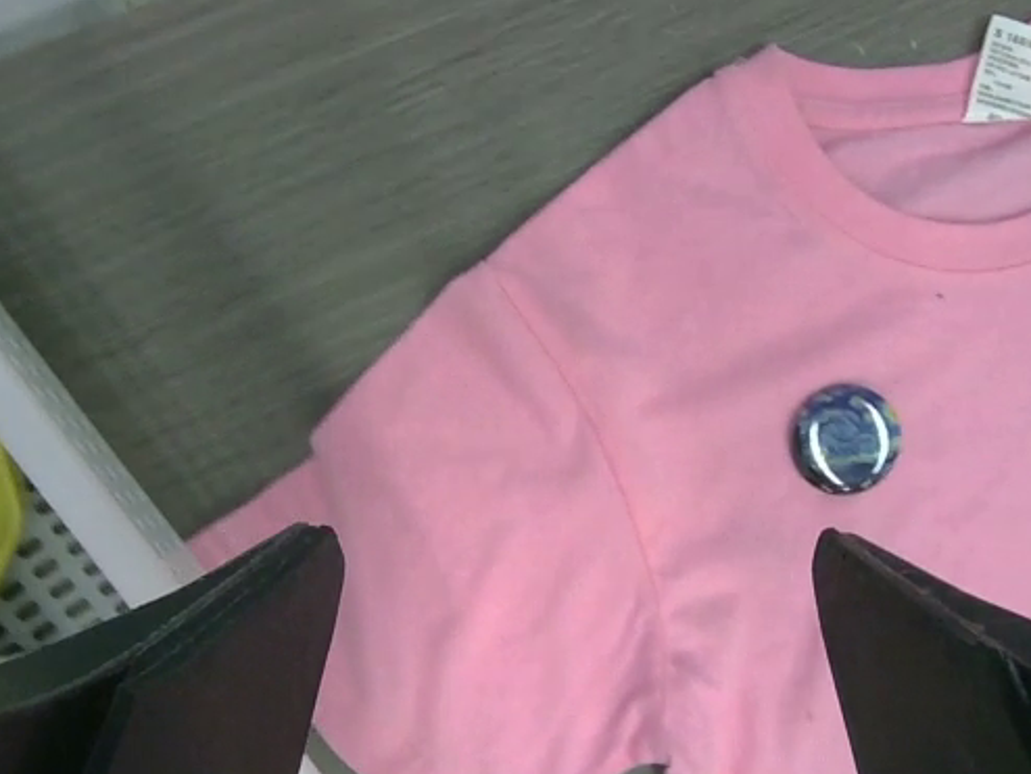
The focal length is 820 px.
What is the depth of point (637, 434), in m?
0.325
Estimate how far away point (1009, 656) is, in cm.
8.4
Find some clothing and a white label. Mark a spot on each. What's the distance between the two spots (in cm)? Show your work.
Clothing: pixel (577, 516), depth ≈ 32.8 cm
White label: pixel (1021, 53), depth ≈ 31.7 cm
Gap in the image plane ≈ 25.1 cm
Depth gap = 32.8 - 31.7 = 1.1 cm
Straight-line distance = sqrt(gap in the image plane^2 + depth gap^2) = sqrt(25.1^2 + 1.1^2) = 25.1 cm
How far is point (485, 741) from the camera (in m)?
0.336
